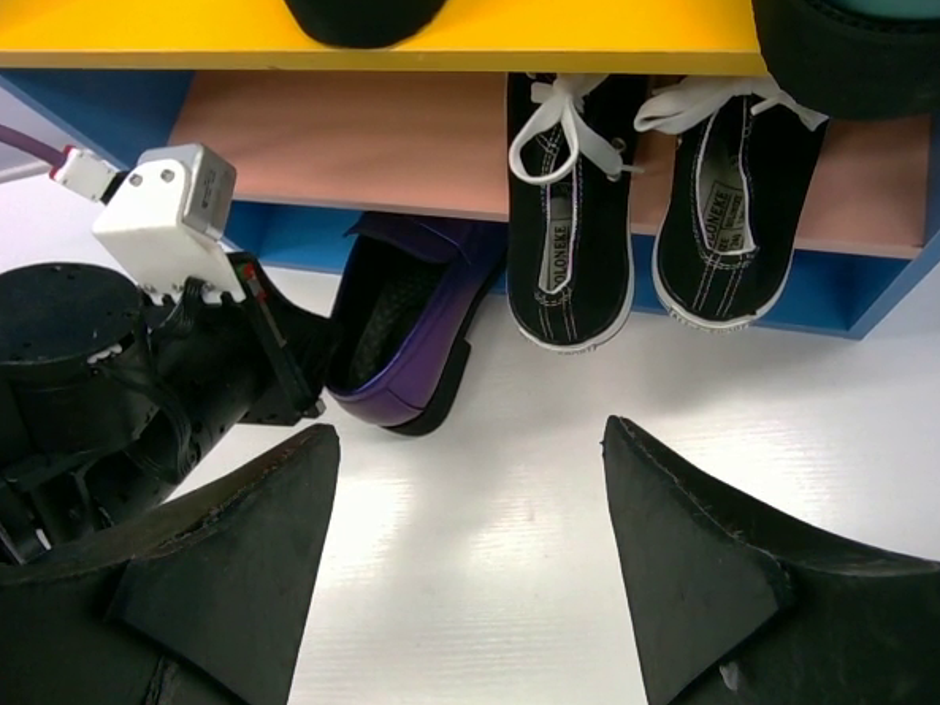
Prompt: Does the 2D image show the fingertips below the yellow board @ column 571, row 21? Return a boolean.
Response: True.

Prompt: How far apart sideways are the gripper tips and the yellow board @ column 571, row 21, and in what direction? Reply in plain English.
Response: About 1.4 in to the right, I think.

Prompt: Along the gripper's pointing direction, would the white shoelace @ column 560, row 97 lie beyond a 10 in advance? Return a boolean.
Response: False

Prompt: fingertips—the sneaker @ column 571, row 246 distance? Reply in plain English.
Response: About 6.4 in straight-line.

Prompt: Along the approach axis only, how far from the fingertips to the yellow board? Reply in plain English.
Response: That'd be 6.4 in.

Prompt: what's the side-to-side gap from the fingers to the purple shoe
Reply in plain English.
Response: Maybe 1.9 in to the left.

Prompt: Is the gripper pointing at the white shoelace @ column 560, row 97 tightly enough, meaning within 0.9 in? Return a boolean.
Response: False

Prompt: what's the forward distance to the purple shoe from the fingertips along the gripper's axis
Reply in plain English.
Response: 10.7 in more.

